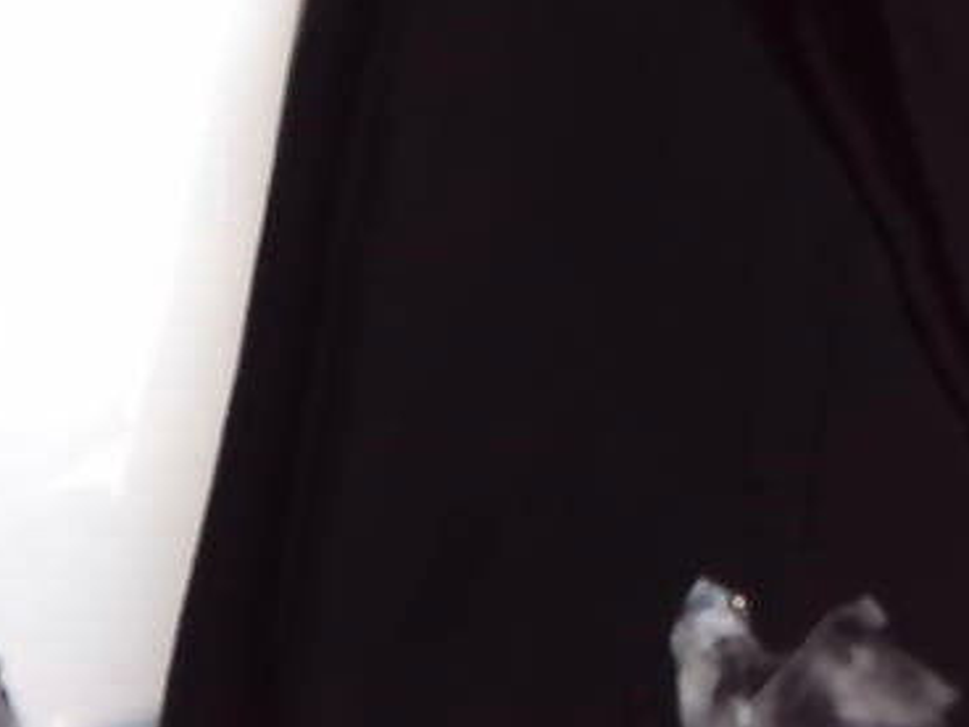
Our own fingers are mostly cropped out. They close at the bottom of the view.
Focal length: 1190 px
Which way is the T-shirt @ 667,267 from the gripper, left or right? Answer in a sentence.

Aligning the TCP with the T-shirt @ 667,267 requires a shift to the right.

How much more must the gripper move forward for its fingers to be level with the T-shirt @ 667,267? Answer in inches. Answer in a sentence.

The forward offset of the T-shirt @ 667,267 from the gripper's fingertips along the approach axis is 4.2 in.

